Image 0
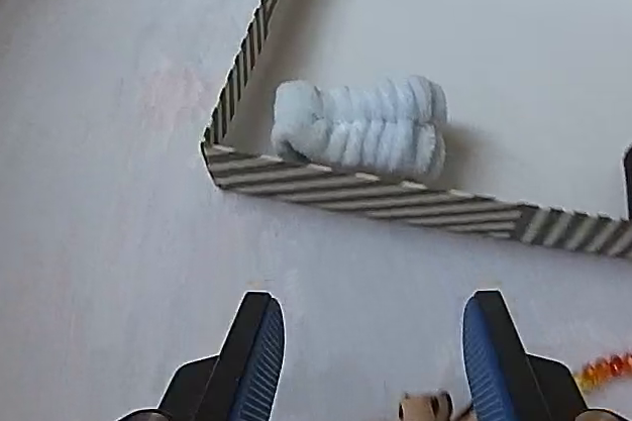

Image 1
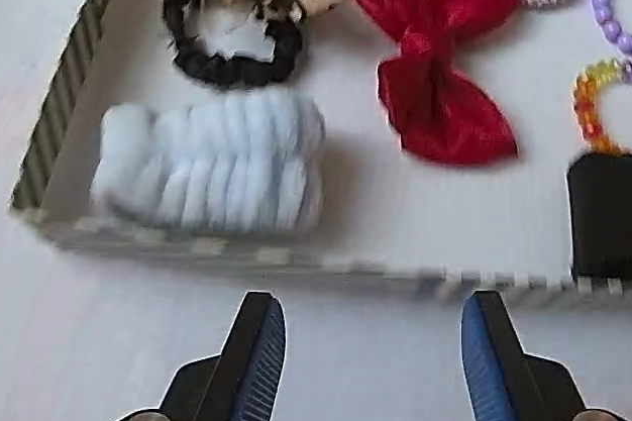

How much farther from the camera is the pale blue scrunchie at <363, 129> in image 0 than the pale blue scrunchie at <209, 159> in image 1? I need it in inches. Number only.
3

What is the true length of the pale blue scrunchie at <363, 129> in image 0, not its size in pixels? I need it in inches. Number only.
3

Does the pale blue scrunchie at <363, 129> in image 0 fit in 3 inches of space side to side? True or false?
true

